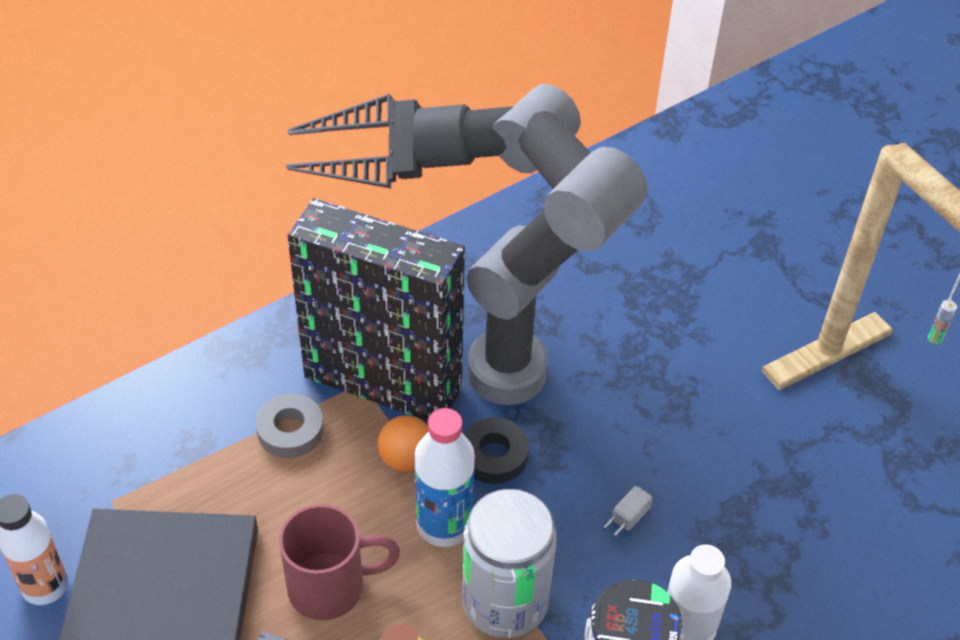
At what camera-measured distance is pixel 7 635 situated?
1.278 meters

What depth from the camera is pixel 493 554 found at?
118.7cm

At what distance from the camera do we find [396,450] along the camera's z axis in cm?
136.7

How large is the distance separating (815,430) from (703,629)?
0.977ft

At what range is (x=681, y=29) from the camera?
2.256 m

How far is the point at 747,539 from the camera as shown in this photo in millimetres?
1364

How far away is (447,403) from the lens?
1438 mm

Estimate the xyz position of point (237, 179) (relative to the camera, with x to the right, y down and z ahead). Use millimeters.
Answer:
(-490, -284, 2778)

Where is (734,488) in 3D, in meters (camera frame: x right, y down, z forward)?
(0.260, 0.172, 1.403)

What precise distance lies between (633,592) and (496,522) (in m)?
0.137

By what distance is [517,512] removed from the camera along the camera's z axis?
3.986 ft

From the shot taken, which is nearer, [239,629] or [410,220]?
[239,629]

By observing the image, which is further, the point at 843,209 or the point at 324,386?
the point at 843,209

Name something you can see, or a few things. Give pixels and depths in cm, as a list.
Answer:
- mug (323, 549): 133.1 cm
- ball (401, 442): 136.6 cm

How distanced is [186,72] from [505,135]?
5.799ft

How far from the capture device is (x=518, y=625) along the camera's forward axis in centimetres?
126.6

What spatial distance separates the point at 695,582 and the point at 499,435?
0.288 meters

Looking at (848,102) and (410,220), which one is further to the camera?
(410,220)
